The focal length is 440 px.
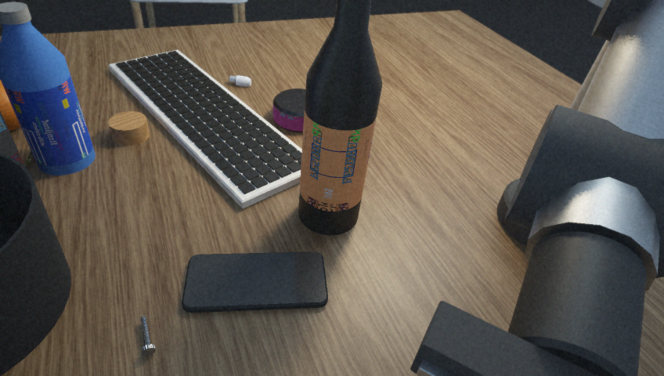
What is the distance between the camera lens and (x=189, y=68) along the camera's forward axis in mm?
781

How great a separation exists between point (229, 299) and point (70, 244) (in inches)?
7.77

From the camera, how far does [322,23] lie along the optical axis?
1.049m

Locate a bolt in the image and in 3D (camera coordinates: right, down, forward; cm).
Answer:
[148, 346], at (-16.3, 14.1, 39.1)

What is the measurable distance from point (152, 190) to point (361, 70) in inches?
12.56

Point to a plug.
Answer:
(240, 81)

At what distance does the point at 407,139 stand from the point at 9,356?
558 millimetres

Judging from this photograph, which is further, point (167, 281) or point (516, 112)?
point (516, 112)

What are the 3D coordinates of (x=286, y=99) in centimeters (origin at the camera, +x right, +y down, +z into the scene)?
(-7.2, -14.0, 69.6)

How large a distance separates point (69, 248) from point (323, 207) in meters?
0.281

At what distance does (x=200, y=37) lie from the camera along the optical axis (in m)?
0.924

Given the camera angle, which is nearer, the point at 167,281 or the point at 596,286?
the point at 596,286

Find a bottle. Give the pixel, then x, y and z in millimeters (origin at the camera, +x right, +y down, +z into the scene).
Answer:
(42, 95), at (-326, -104, 496)

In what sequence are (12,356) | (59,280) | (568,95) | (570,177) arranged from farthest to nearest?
(568,95) → (59,280) → (12,356) → (570,177)

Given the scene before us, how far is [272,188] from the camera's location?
1.854 ft

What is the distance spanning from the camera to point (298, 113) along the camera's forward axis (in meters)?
0.668

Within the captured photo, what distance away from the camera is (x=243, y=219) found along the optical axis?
1.759 ft

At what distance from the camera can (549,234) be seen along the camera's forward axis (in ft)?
0.874

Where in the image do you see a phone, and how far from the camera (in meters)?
[254,282], 0.458 meters

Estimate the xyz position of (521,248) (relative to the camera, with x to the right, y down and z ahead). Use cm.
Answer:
(23.4, 7.5, 54.3)

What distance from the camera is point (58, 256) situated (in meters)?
0.415
